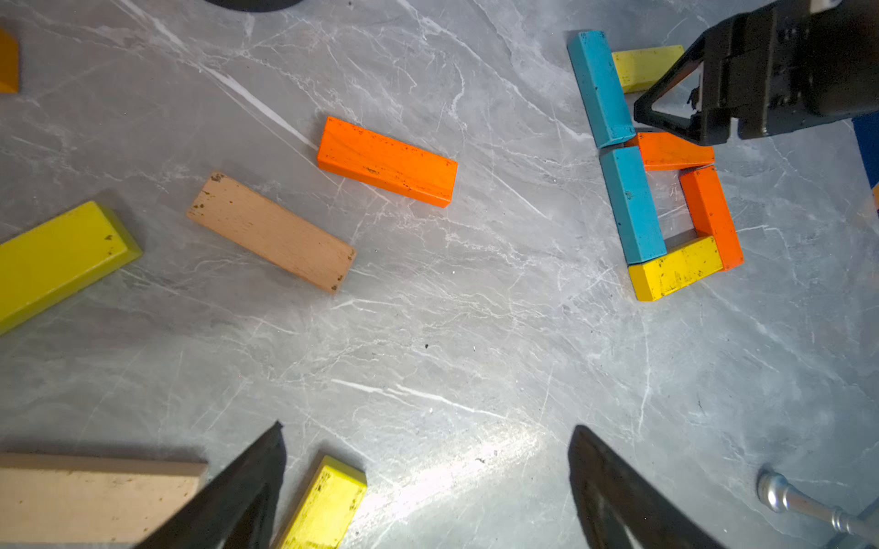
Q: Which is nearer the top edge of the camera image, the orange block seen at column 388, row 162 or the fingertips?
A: The orange block seen at column 388, row 162
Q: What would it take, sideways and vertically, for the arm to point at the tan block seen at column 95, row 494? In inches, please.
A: Left by 6.3 inches, down by 2.7 inches
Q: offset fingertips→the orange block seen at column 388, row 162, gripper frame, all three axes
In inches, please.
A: Left by 1.0 inches, up by 2.2 inches, forward by 5.6 inches
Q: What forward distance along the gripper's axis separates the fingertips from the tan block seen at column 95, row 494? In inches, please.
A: Roughly 0.9 inches
